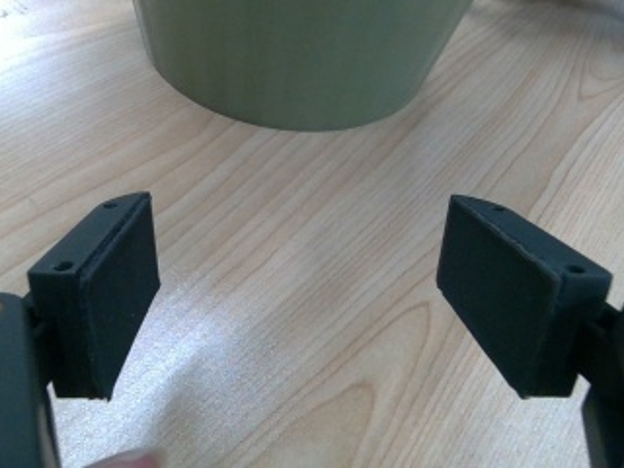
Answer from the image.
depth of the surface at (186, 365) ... 0.134m
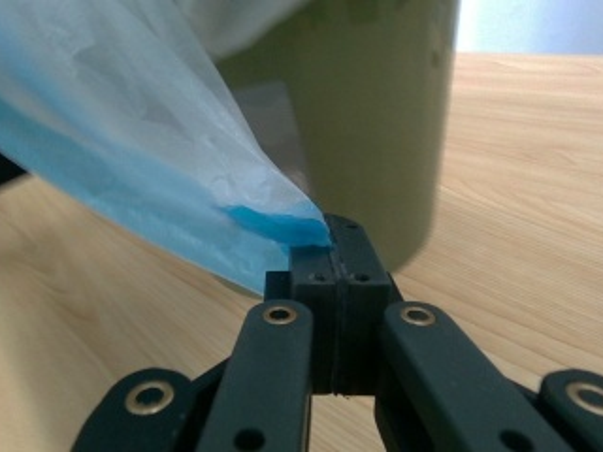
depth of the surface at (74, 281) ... 0.284m
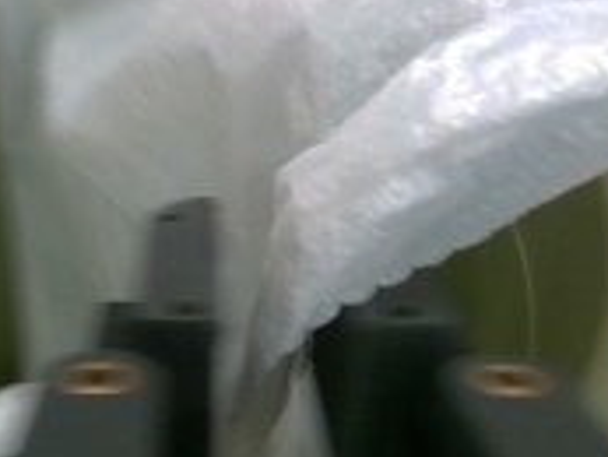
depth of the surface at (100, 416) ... 0.067m
